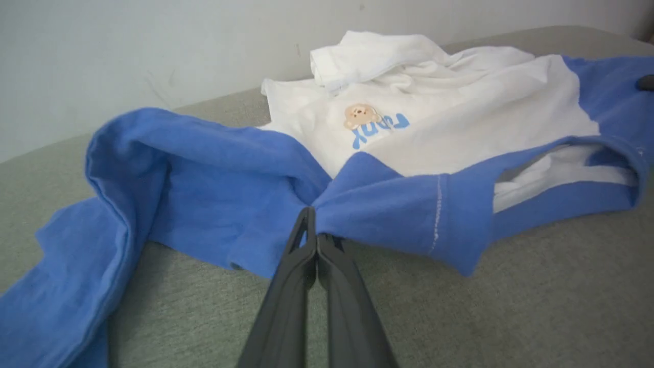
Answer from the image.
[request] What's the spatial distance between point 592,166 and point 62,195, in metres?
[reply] 0.413
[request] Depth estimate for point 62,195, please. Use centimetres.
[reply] 22.2
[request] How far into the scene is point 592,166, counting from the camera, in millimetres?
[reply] 143
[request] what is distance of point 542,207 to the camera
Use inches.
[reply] 5.6
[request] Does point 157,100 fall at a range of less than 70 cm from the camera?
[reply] Yes.
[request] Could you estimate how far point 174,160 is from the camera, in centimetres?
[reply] 17.0
